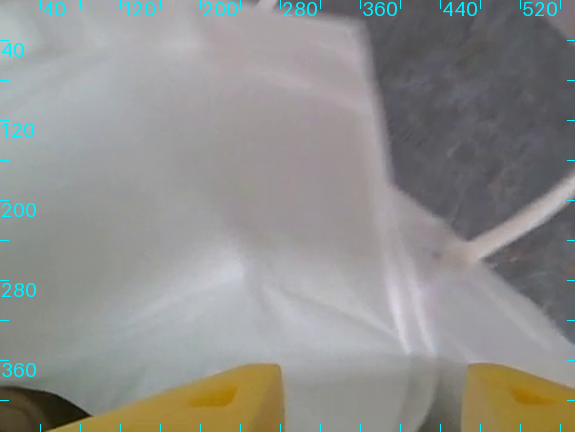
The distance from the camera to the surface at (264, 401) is 8.3 cm.
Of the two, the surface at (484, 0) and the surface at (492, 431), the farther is the surface at (484, 0).
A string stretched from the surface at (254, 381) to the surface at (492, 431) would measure 3.0 cm.
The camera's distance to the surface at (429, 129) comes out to 46.0 cm.
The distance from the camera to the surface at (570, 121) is 47.9 cm.
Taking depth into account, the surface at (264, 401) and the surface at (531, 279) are 39.1 cm apart.
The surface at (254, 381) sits 8.6 cm from the camera.
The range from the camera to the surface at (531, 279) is 43.5 cm.
